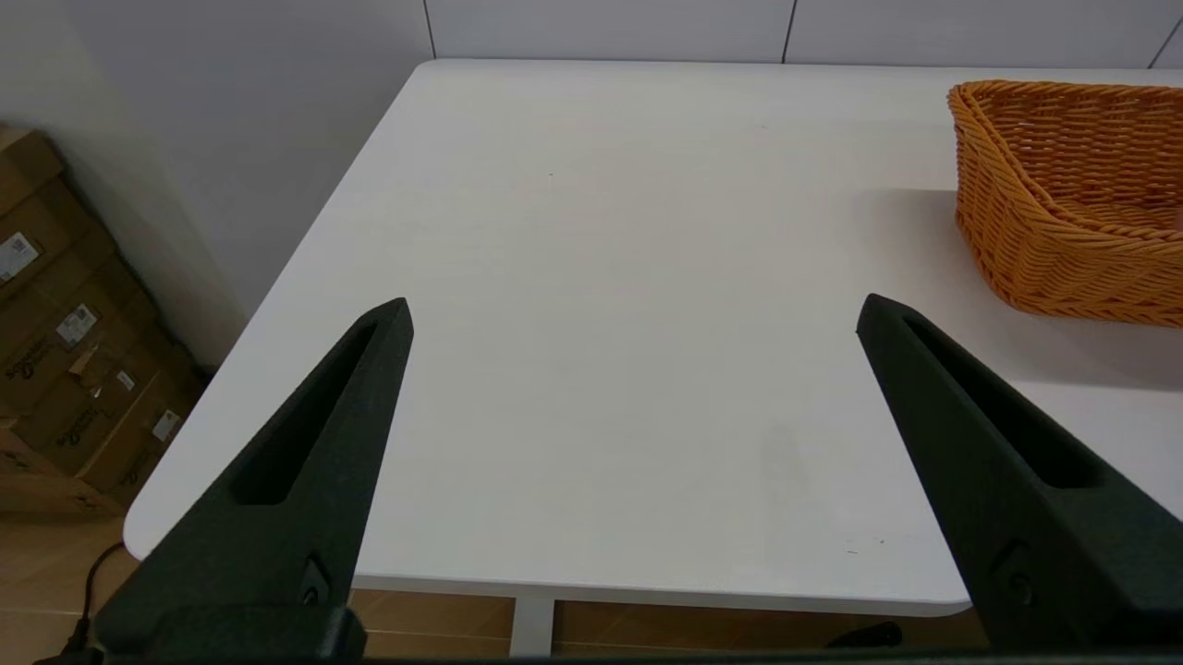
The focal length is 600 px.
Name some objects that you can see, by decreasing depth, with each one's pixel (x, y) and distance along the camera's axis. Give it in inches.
- brown cardboard box: [108, 313]; 34.7 in
- brown cardboard box: [35, 232]; 30.0 in
- brown cardboard box: [21, 315]; 29.7 in
- brown wicker basket: [1070, 196]; 18.0 in

